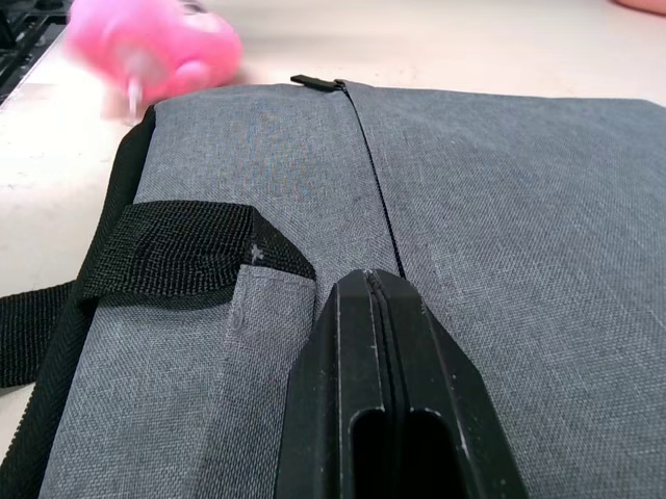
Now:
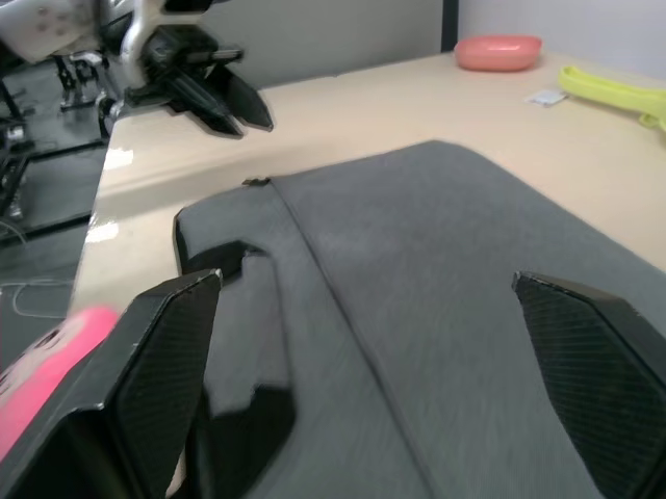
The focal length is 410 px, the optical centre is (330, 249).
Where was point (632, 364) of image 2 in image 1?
on the gripper
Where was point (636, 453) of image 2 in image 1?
on the gripper
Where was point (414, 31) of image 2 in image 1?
out of view
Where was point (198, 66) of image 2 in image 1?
out of view
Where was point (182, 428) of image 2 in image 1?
on the gripper
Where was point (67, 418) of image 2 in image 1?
on the gripper
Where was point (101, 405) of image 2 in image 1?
on the gripper
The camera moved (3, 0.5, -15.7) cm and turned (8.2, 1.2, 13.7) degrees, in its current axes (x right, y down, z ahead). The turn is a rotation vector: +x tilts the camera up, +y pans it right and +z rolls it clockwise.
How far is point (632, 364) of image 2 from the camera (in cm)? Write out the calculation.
In image 1: it moves with the camera, so can't triangulate
Depth ≈ 6.3 cm
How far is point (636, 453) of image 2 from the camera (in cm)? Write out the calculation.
In image 1: it moves with the camera, so can't triangulate
Depth ≈ 6.2 cm
